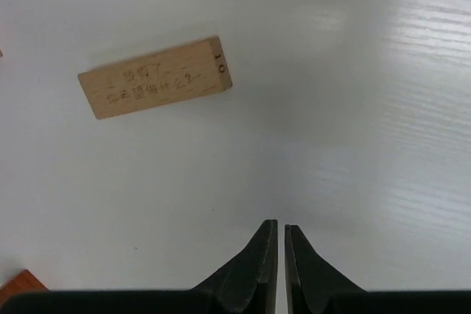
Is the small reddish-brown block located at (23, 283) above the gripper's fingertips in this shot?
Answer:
No
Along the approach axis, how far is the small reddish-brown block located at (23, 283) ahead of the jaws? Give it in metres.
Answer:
About 0.036 m
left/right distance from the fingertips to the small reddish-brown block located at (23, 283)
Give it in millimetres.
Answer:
197 mm to the left
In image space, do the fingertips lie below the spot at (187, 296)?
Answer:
No
